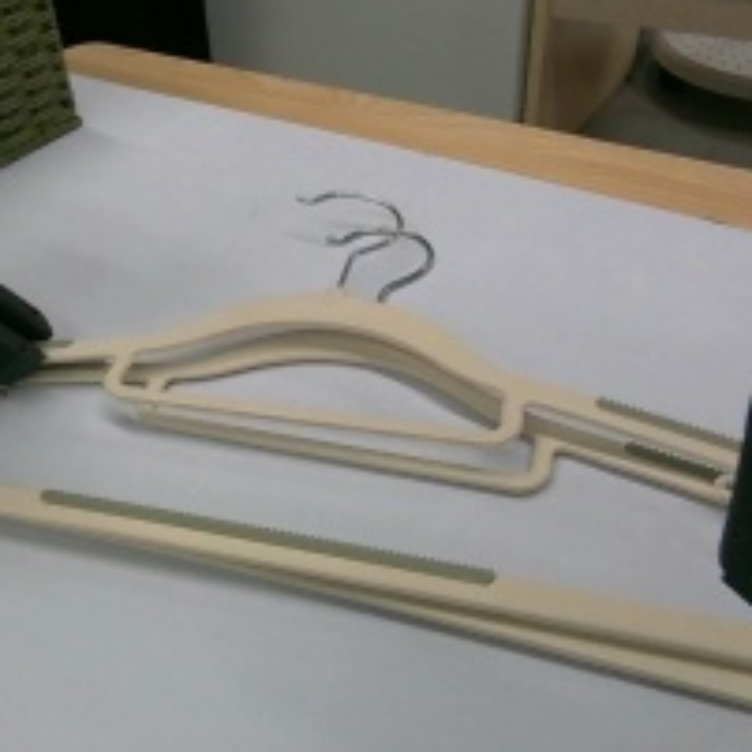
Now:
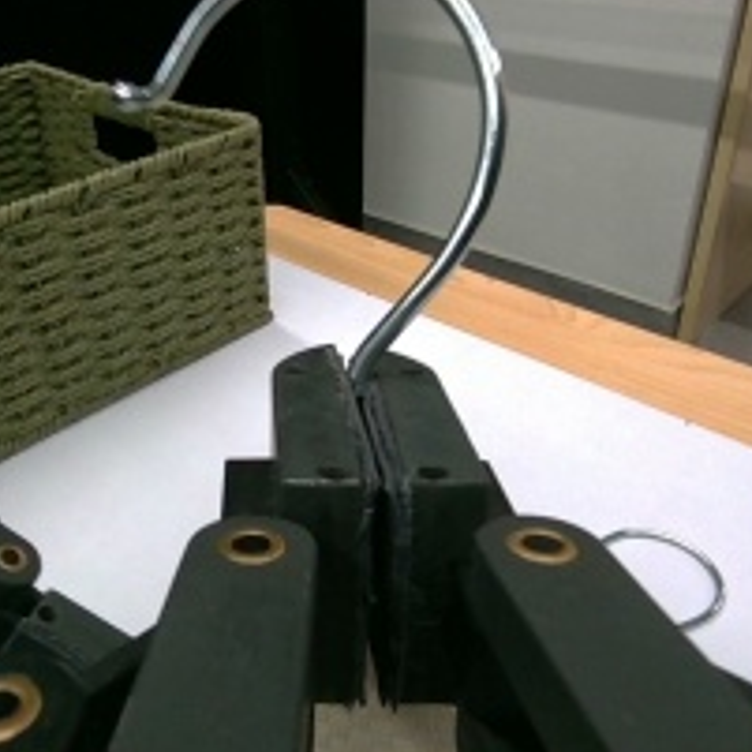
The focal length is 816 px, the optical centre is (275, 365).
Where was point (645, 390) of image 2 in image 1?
[406, 146]
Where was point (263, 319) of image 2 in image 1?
[71, 125]
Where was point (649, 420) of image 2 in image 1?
[396, 157]
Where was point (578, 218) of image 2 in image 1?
[419, 68]
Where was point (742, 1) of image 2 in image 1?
out of view
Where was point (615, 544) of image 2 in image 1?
[356, 241]
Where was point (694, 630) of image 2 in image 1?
[407, 285]
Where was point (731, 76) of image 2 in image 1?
out of view
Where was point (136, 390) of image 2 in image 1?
out of view
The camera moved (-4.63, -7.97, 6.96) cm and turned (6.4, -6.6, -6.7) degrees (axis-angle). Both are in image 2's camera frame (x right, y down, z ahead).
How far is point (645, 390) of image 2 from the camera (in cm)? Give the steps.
In image 1: (406, 146)
Lens distortion: small
Corrected for the turn = (406, 146) rotated by (-6.4, 6.6, 6.7) degrees = (520, 259)
Shift in y = 259 - 390 = -131 px
Pixels from centre = 259 - 365 = -106 px
Depth = (focal length * move down - pixels from centre * move ahead) / shift = (816 * (-7.97) - (-106) * 6.96) / (-131) = (-6503.52 - (-737.76)) / (-131) = -5765.76 / (-131) = 44.0 cm
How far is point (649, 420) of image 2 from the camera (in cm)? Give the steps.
In image 1: (396, 157)
Lens distortion: small
Corrected for the turn = (396, 157) rotated by (-6.4, 6.6, 6.7) degrees = (509, 269)
Shift in y = 269 - 420 = -151 px
Pixels from centre = 269 - 365 = -96 px
Depth = (focal length * move down - pixels from centre * move ahead) / shift = (816 * (-7.97) - (-96) * 6.96) / (-151) = (-6503.52 - (-668.16)) / (-151) = -5835.36 / (-151) = 38.6 cm
